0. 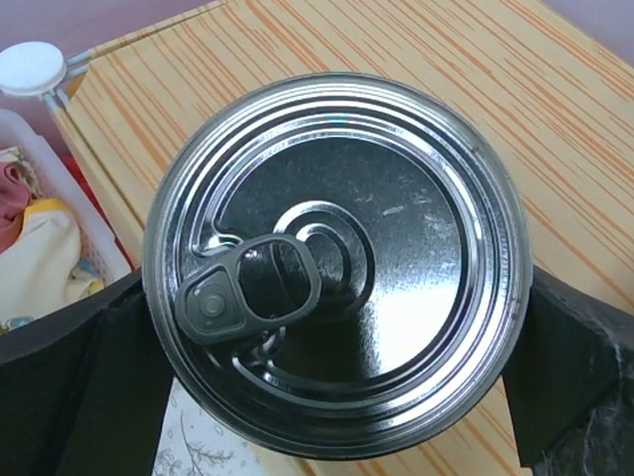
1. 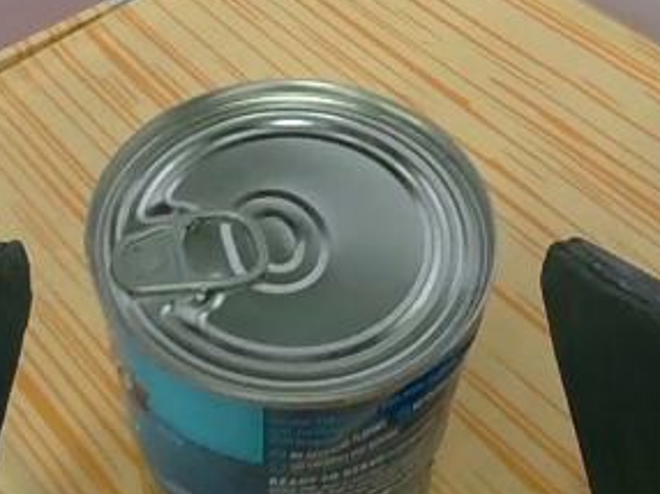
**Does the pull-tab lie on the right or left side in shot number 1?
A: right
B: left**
B

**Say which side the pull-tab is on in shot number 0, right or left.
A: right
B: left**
B

